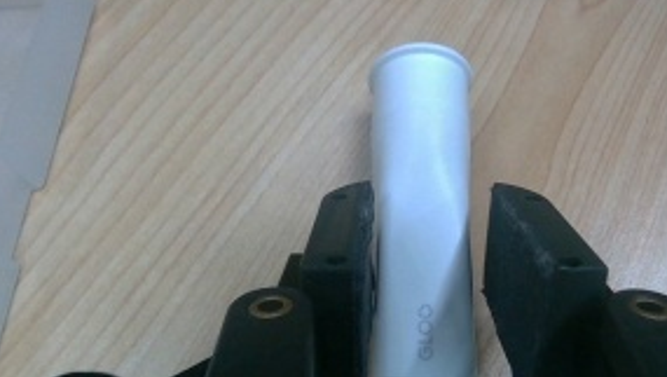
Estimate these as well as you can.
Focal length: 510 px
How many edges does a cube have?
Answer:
Twelve edges
Depth of the white tube near (x=424, y=247) from the viewer in centimeters?
Answer:
Around 8.7cm.
Pick the farther one: point (x=567, y=179) or point (x=401, y=289).
Answer:
Point (x=567, y=179).
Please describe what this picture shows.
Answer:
A white cylindrical tube marked "GLOO" lies between the two black jaws of a gripper on a surface with a light wood grain, with a grey object partly visible at the left edge.
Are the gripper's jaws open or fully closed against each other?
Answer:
Open
